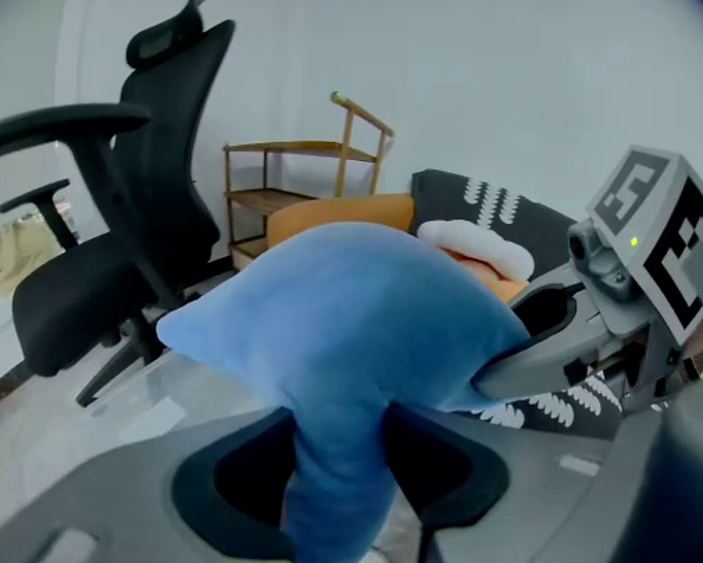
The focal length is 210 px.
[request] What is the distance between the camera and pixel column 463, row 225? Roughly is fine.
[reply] 18 in
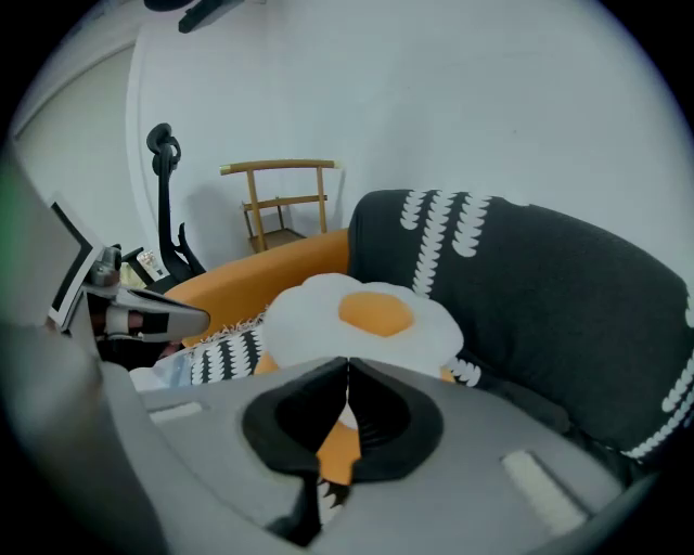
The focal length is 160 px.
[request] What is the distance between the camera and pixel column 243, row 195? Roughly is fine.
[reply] 36 in
